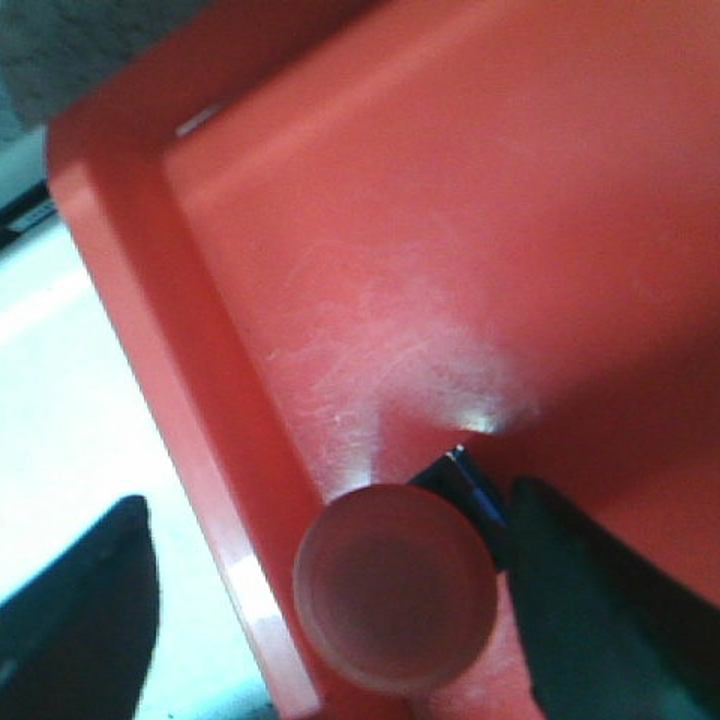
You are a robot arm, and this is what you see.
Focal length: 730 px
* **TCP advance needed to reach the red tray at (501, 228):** 3 in
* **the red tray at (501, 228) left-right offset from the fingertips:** Right 2 in
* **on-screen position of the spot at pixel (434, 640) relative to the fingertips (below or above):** Below
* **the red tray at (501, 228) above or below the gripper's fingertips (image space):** Above
